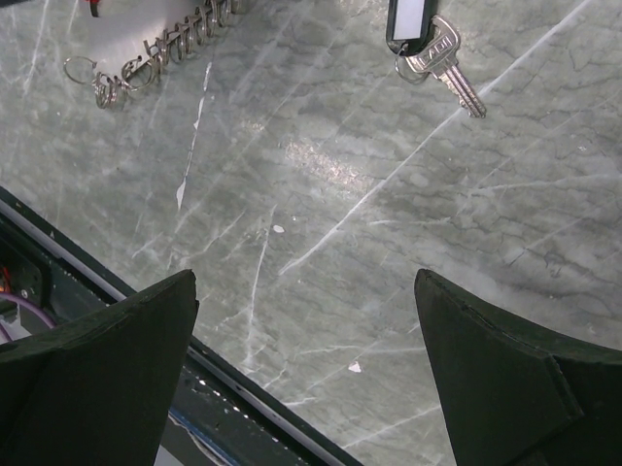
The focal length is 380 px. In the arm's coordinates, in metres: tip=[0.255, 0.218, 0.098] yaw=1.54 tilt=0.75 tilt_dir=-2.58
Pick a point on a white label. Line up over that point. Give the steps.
White label: at (409, 16)
Where the gripper would land: (380, 227)
Offset right in the image ≈ 0.013 m
Offset up in the image ≈ 0.107 m
Image right, in the arm's axes = (cos(yaw), sin(yaw)) = (cos(1.54), sin(1.54)) = (0.031, 1.000)
Image up, in the arm's axes = (-sin(yaw), cos(yaw)) = (-1.000, 0.031)
Move = offset right × image right + offset up × image up = 0.013 × (0.031, 1.000) + 0.107 × (-1.000, 0.031) = (-0.107, 0.016) m
Target = tip + move = (0.255, 0.218) + (-0.107, 0.016) = (0.148, 0.234) m
Length of the move = √((-0.107)² + 0.016²) = 0.108 m
Lined up before the move (within 0.02 m)? 0.108 ≥ 0.02, so no
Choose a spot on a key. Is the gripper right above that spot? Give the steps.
Key: at (437, 60)
Where the gripper would land: (380, 227)
Offset right in the image ≈ 0.026 m
Offset up in the image ≈ 0.088 m
Image right, in the arm's axes = (cos(yaw), sin(yaw)) = (cos(1.54), sin(1.54)) = (0.031, 1.000)
Image up, in the arm's axes = (-sin(yaw), cos(yaw)) = (-1.000, 0.031)
Move = offset right × image right + offset up × image up = 0.026 × (0.031, 1.000) + 0.088 × (-1.000, 0.031) = (-0.087, 0.029) m
Target = tip + move = (0.255, 0.218) + (-0.087, 0.029) = (0.168, 0.247) m
Length of the move = √((-0.087)² + 0.029²) = 0.092 m
Lined up (within 0.02 m)? 0.092 ≥ 0.02, so no
